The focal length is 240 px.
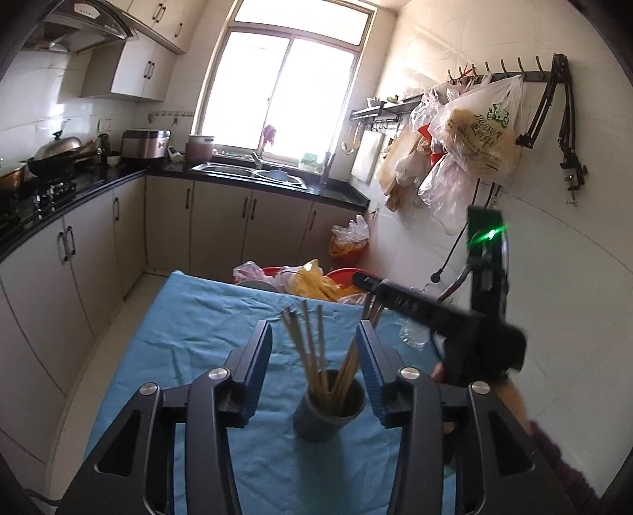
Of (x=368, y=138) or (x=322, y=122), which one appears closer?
(x=368, y=138)

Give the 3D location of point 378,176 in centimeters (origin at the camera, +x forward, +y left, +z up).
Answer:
(119.7, -33.5, 45.9)

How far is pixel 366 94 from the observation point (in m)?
1.571

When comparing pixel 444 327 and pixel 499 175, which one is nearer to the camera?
pixel 444 327

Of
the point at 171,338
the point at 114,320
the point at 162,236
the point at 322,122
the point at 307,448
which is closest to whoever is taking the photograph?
the point at 307,448

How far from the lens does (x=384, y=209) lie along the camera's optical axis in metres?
1.263

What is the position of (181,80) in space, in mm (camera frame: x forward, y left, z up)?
(1306, 1063, 1467)

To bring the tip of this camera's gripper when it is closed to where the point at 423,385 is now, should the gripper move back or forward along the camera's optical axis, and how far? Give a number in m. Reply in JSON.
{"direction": "back", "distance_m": 0.058}

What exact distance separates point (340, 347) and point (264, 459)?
296 mm

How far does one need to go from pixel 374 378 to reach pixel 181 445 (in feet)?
1.060

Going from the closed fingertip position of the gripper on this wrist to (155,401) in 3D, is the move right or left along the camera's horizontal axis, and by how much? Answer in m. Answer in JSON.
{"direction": "left", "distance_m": 0.055}

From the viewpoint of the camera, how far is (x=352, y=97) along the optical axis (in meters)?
1.582

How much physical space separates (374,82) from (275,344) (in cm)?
202.0

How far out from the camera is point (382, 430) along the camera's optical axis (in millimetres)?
338

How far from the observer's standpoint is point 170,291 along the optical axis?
1.594ft

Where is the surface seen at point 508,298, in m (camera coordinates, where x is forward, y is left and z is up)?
(0.484, -0.506, -0.090)

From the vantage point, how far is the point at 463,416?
0.205 ft

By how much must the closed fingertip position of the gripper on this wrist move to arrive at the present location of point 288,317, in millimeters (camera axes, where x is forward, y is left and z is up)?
(107, 26, -18)

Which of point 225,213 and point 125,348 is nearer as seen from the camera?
point 125,348

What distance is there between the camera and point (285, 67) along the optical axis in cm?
148.4

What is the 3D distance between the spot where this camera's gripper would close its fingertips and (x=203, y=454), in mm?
91

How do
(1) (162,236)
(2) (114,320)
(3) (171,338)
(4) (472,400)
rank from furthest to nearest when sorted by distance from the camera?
(1) (162,236)
(2) (114,320)
(3) (171,338)
(4) (472,400)

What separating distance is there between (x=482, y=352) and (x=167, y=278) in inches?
73.35

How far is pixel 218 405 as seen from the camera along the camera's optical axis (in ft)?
0.226

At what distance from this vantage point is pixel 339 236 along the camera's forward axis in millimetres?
1354

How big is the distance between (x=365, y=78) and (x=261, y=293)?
6.192ft

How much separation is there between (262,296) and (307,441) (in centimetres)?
35.8
